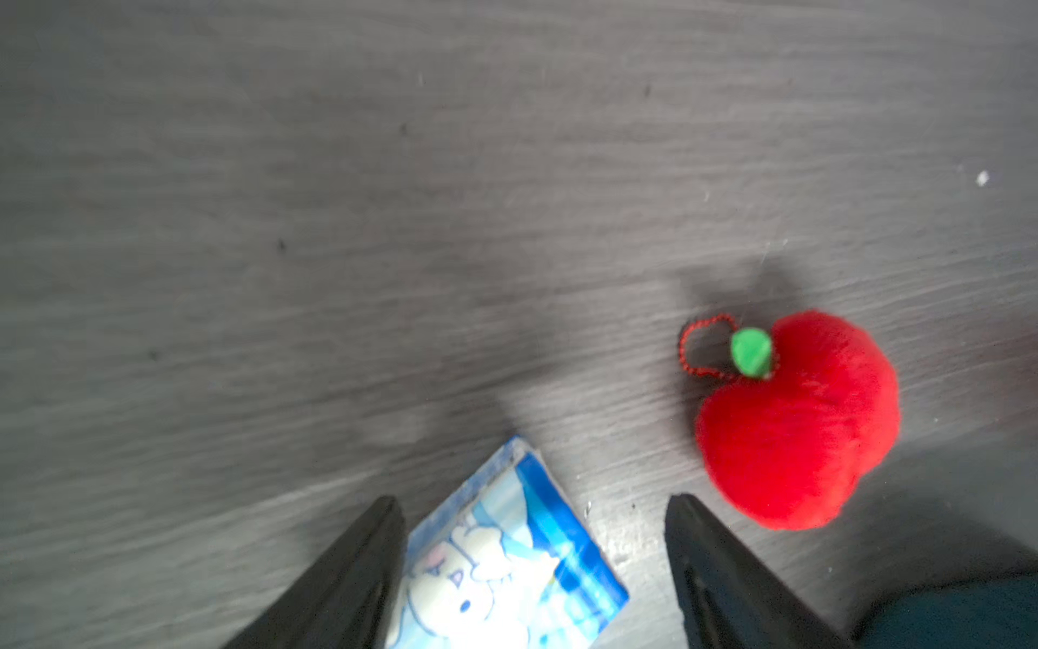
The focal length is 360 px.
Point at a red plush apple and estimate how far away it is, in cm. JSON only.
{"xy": [797, 421], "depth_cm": 11.6}
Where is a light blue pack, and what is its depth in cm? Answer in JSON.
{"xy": [505, 562], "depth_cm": 9.4}
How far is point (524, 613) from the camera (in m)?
0.10
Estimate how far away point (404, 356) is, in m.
0.11
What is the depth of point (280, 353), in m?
0.10
